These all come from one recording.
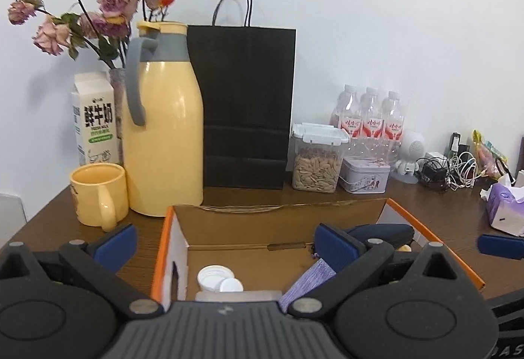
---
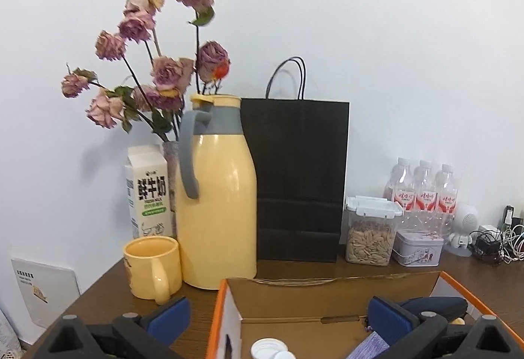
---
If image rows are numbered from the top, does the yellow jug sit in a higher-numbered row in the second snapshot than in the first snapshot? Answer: Yes.
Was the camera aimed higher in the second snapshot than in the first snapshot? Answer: Yes.
